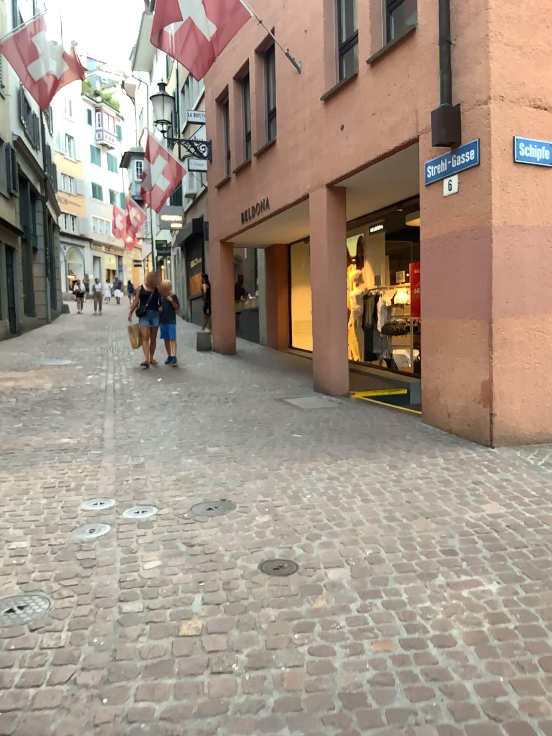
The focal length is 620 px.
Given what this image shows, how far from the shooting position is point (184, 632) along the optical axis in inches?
93.8

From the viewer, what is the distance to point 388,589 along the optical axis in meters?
2.67

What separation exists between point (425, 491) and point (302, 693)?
7.11ft

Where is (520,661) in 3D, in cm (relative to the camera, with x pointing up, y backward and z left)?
(-104, -212, -84)

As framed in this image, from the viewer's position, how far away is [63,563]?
301 centimetres

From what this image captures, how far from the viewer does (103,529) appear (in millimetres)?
3436

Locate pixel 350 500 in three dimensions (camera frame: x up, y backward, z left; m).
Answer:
(-0.87, -3.85, -0.47)

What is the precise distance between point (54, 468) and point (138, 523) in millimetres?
1299

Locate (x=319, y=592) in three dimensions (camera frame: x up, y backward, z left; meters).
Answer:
(-1.00, -2.67, -0.19)

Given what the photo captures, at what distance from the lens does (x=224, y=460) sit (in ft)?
15.8

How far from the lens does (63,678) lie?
6.93 ft

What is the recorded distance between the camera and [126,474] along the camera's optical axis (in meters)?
4.43

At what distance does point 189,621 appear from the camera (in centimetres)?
247

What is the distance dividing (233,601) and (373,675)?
75 cm

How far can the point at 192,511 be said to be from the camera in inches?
146

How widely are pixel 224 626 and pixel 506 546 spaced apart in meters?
1.51
